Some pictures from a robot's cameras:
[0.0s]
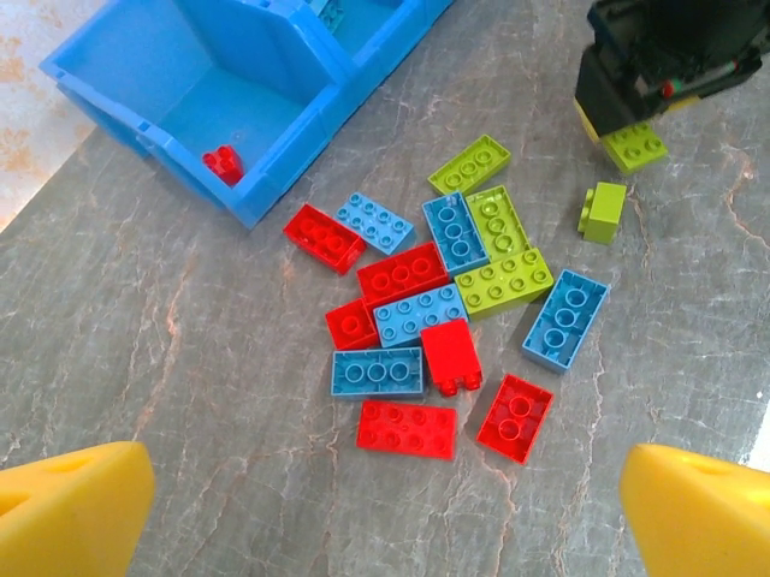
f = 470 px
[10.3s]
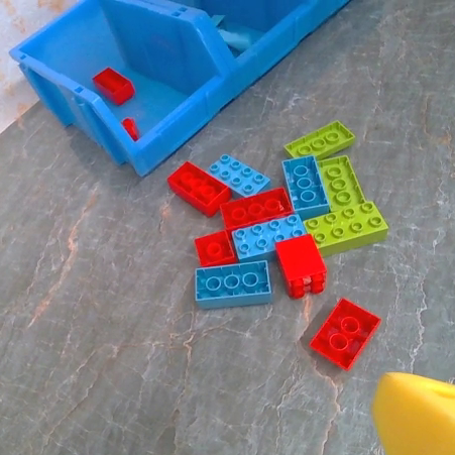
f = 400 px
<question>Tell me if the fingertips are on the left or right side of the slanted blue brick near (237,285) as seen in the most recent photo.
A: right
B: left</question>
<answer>B</answer>
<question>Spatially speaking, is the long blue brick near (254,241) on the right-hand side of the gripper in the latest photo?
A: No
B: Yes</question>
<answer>B</answer>
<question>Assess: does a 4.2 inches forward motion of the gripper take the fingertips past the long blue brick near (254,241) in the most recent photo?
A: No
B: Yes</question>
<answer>A</answer>
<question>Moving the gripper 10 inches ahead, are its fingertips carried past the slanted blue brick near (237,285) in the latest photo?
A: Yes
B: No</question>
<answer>A</answer>
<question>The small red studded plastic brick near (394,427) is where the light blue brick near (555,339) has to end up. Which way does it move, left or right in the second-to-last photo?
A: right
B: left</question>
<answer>B</answer>
